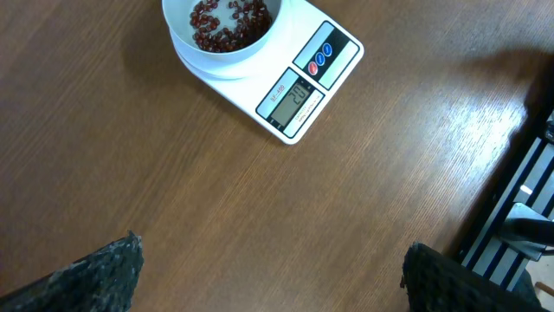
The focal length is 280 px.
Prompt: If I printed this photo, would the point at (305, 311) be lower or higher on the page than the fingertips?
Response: Lower

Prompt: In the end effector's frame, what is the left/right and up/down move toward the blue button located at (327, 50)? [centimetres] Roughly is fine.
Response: 6 cm right and 4 cm up

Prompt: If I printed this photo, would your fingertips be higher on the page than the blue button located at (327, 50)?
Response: No

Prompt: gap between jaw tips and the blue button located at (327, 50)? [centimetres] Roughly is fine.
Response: About 30 cm

